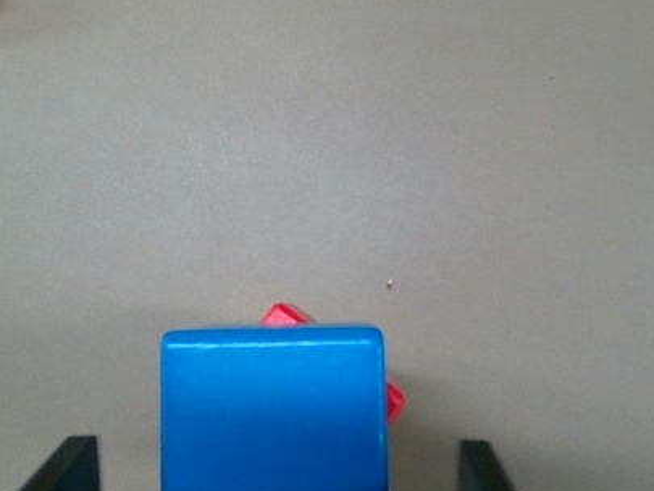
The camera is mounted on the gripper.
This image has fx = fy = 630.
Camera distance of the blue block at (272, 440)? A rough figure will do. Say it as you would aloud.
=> One hundred thirty-one millimetres.
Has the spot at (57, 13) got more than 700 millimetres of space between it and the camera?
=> No.
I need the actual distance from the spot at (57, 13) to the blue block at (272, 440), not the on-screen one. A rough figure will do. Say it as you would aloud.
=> Two hundred sixty-three millimetres.
